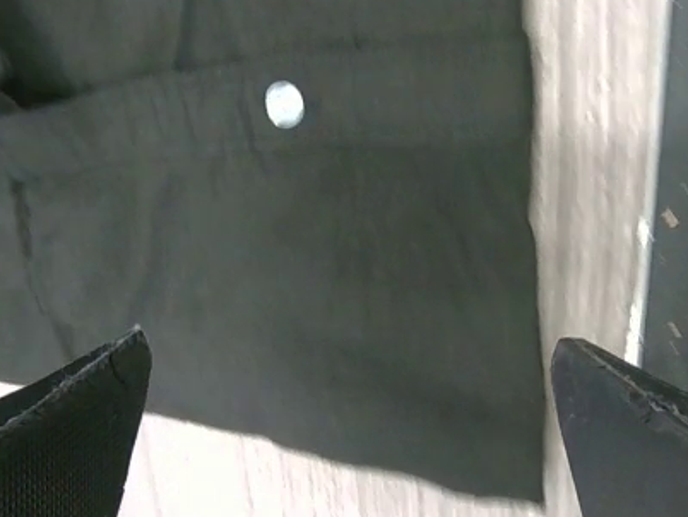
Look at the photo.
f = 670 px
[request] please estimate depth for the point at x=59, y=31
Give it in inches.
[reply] 9.8
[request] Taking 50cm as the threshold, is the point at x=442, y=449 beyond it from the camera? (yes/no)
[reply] no
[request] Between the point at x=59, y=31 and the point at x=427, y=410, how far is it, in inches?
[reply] 7.5
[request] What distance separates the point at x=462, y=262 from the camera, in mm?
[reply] 201
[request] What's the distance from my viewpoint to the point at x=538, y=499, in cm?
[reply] 21.5
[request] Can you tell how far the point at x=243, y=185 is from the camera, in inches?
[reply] 9.0
